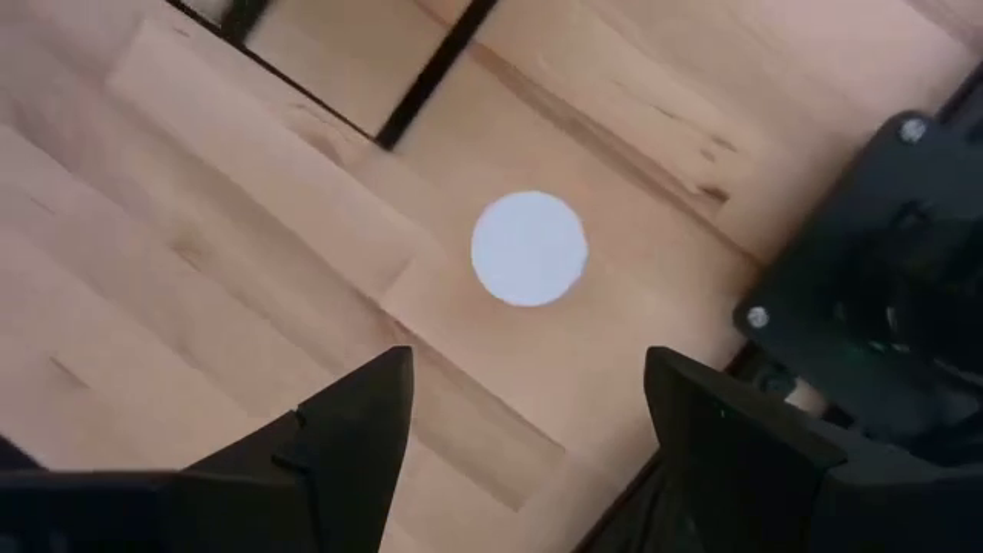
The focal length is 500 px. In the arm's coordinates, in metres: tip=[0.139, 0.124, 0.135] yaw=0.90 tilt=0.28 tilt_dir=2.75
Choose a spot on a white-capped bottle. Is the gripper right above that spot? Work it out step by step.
White-capped bottle: at (527, 248)
Where the gripper would land: (530, 308)
Gap right in the picture ≈ -0.001 m
Gap up in the picture ≈ 0.024 m
Picture right, in the arm's axes = (cos(yaw), sin(yaw)) = (cos(0.90), sin(0.90)) = (0.622, 0.783)
Picture up, in the arm's axes = (-sin(yaw), cos(yaw)) = (-0.783, 0.622)
Move = gap right × picture right + gap up × picture up = -0.001 × (0.622, 0.783) + 0.024 × (-0.783, 0.622) = (-0.019, 0.014) m
Target = tip + move = (0.139, 0.124) + (-0.019, 0.014) = (0.120, 0.138) m
Length of the move = √((-0.019)² + 0.014²) = 0.024 m
Lined up (within 0.02 m)? 0.024 ≥ 0.02, so no
